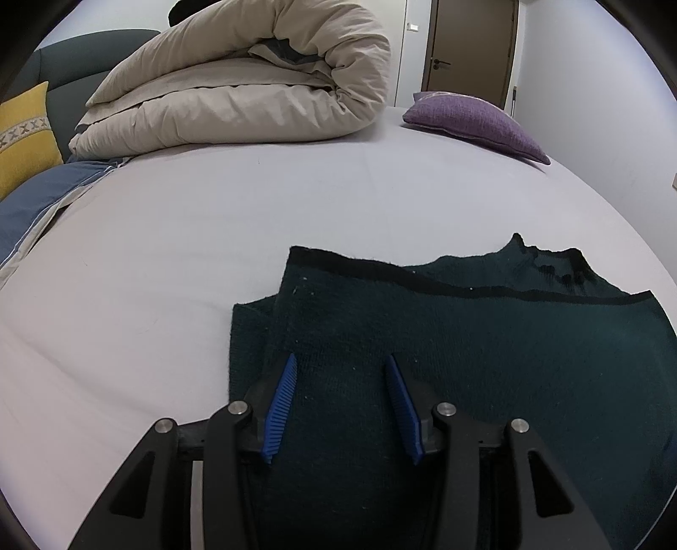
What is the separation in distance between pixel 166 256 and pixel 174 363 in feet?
0.346

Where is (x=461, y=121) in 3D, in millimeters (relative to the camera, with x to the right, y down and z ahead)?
(323, -451, 513)

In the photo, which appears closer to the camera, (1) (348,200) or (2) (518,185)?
(1) (348,200)

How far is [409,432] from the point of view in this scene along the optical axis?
72 mm

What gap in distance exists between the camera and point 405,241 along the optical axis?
0.200 metres

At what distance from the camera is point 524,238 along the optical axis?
22.3cm

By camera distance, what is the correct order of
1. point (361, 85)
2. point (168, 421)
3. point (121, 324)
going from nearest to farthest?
point (168, 421) → point (121, 324) → point (361, 85)

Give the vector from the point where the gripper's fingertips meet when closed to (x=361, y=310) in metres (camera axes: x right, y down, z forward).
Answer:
(0.012, -0.027, 0.000)

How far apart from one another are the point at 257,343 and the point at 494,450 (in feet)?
0.363

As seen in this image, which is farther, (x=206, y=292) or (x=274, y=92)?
(x=274, y=92)

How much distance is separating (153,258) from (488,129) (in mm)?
754

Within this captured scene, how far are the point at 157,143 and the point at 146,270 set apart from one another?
45.3cm

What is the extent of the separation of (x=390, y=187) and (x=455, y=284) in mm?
161

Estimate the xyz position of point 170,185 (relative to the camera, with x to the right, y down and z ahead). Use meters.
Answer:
(-0.229, -0.148, 0.279)

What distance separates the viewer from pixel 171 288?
0.157 metres

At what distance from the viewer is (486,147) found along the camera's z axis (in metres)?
0.545

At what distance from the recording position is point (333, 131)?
0.376 meters

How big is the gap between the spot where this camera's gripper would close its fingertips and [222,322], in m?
0.070

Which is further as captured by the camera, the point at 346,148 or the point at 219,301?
the point at 346,148

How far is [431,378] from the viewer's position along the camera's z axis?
11.4 centimetres

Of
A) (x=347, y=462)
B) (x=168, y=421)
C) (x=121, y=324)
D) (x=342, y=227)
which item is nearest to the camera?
(x=168, y=421)

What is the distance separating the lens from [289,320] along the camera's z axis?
0.408 feet

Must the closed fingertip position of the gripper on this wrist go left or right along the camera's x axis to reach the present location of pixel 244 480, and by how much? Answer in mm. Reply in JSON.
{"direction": "left", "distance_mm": 23}

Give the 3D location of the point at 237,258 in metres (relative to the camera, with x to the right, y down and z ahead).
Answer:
(-0.073, -0.026, 0.179)

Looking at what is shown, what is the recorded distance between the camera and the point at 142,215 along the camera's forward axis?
0.229 m

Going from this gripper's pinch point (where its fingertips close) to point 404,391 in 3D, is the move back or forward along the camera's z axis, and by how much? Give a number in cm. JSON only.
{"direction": "back", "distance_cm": 4.6}

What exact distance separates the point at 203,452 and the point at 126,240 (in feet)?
0.811
